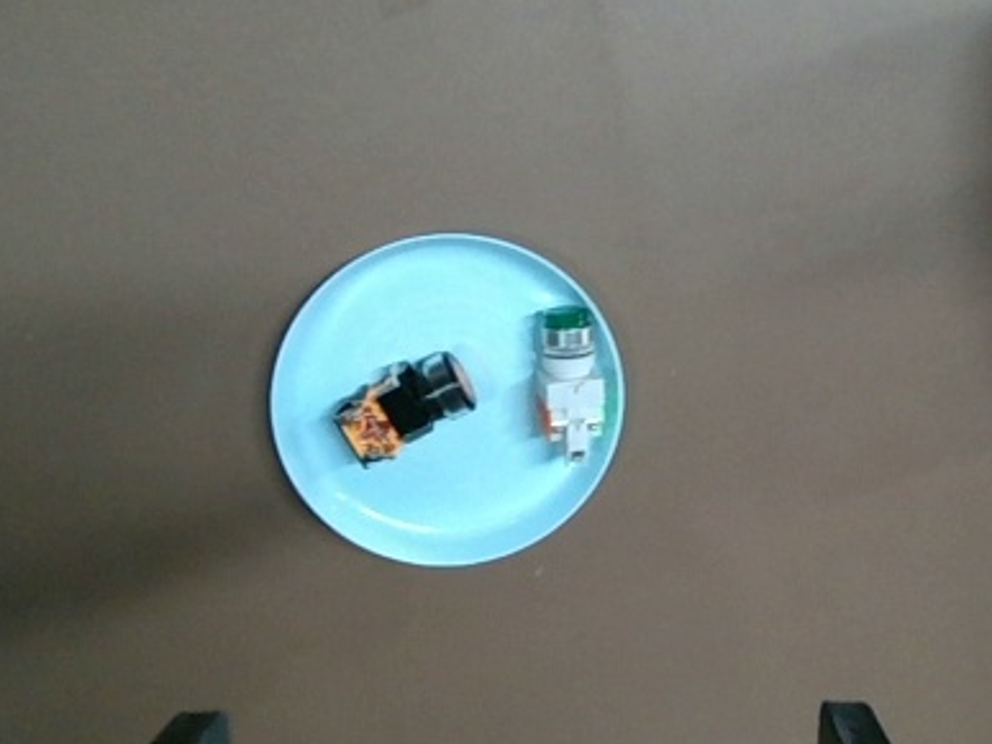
Operator: Across, is the light blue plate bigger than 340 millimeters? Return a boolean.
Robot: false
Operator: If I'm looking through this camera, how far away is the light blue plate (millimeters)?
Robot: 555 millimeters
